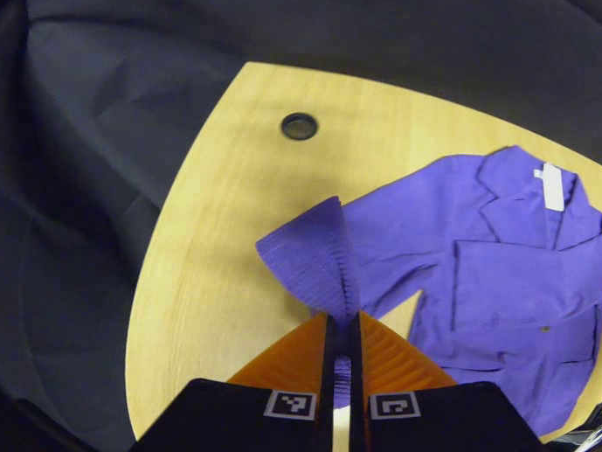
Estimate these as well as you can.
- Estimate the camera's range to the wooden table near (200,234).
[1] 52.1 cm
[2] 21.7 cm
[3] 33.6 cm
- 3
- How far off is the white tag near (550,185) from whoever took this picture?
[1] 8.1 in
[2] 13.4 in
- 2
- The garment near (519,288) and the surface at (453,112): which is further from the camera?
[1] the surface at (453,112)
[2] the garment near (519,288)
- 1
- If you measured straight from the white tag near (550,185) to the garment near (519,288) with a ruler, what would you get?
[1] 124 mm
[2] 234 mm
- 2
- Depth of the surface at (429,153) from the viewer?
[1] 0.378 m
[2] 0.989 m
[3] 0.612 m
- 1
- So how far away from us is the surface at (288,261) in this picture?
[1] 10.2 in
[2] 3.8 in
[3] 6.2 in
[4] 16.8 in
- 3
